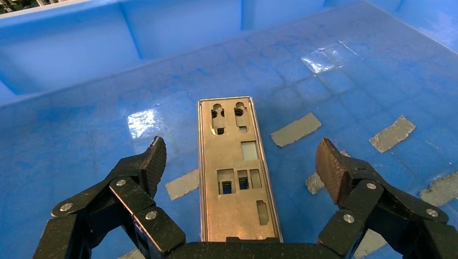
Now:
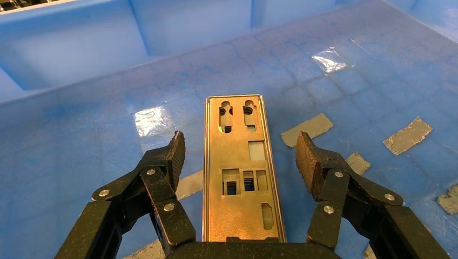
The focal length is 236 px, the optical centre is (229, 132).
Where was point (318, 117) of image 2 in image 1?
[307, 117]
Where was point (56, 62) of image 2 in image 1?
[48, 67]
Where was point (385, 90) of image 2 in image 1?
[371, 90]
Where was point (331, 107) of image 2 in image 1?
[319, 107]
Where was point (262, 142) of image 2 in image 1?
[254, 142]
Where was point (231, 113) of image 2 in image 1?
[223, 115]
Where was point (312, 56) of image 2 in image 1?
[302, 58]
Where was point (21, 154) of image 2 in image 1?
[14, 158]
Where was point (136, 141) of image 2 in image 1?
[129, 144]
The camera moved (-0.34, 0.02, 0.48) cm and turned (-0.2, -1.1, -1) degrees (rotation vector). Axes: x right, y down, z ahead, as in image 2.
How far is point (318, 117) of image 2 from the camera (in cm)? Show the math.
In image 1: (307, 117)
Lens distortion: small
Corrected for the turn = (307, 117) rotated by (0.2, 1.1, 1) degrees = (312, 117)
Parallax in x = 312 - 318 = -6 px, too small to triangulate
Depth by eye ≈ 20.2 cm
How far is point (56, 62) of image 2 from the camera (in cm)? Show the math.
In image 1: (48, 67)
Lens distortion: small
Corrected for the turn = (48, 67) rotated by (0.2, 1.1, 1) degrees = (56, 64)
Parallax in y = 64 - 62 = 2 px, too small to triangulate
Depth by eye ≈ 21.6 cm
